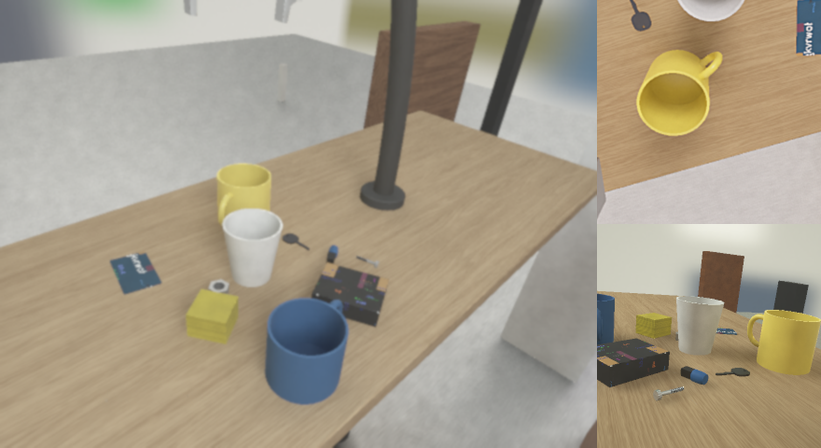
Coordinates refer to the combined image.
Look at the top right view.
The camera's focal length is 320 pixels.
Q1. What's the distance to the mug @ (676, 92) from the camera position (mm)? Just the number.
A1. 502

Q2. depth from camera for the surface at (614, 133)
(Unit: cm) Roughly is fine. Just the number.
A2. 54

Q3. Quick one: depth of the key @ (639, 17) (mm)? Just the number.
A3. 449

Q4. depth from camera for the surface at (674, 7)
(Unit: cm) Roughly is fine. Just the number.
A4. 45

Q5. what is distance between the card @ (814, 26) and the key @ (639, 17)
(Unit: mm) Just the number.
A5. 256

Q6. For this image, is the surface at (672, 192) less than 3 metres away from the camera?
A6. Yes.

